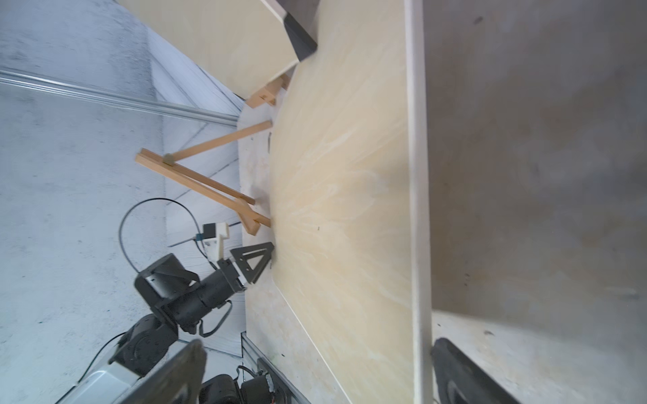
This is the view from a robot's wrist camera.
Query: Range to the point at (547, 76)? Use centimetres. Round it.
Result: Its depth is about 13 centimeters.
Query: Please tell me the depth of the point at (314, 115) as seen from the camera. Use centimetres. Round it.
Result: Looks like 21 centimeters.
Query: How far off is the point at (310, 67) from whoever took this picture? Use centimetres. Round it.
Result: The depth is 22 centimeters.
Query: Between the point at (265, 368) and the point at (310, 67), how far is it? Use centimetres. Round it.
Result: 60 centimeters
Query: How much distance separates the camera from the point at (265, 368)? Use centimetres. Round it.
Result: I'd estimate 55 centimeters.
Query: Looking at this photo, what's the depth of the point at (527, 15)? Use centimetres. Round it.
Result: That's 14 centimeters.
